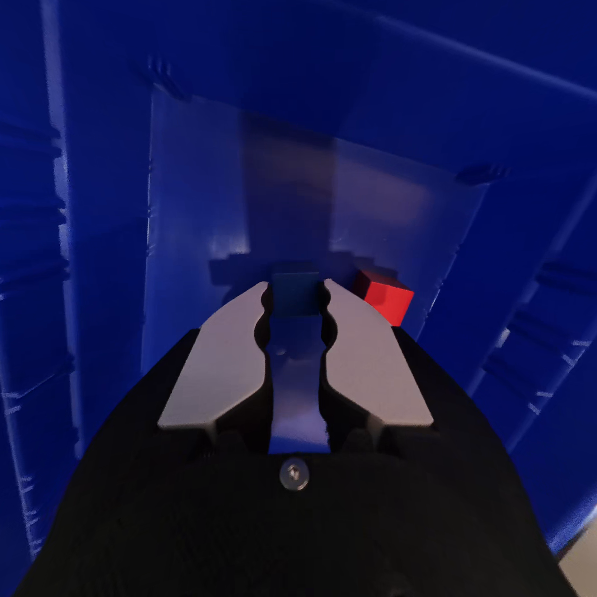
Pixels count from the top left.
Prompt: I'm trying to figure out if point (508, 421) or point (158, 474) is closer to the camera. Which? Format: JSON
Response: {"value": "point (158, 474)"}

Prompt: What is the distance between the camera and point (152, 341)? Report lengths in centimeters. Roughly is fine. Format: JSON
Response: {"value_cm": 17}

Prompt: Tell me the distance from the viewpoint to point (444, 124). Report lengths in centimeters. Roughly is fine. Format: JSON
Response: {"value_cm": 9}

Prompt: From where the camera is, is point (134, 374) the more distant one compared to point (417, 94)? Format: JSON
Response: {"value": true}

